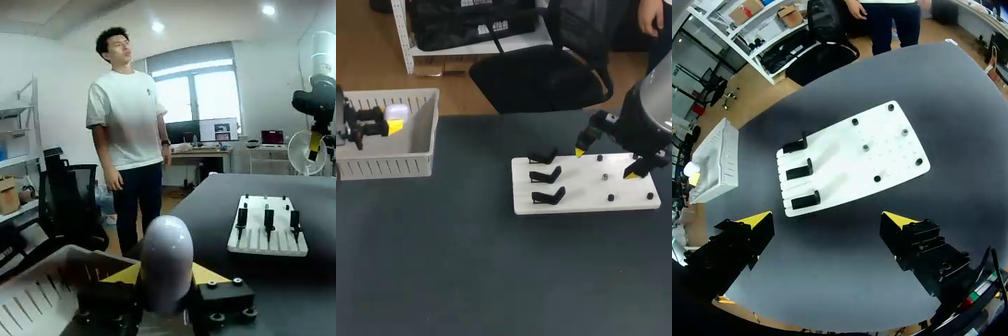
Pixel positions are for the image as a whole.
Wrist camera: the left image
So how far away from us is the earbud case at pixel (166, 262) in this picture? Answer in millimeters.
Roughly 81 mm from the viewpoint.

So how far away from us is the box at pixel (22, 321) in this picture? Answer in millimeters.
Roughly 159 mm from the viewpoint.

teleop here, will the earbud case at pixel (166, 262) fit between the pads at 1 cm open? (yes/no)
no

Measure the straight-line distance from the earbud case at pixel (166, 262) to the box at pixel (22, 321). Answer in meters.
Roughly 0.25 m.

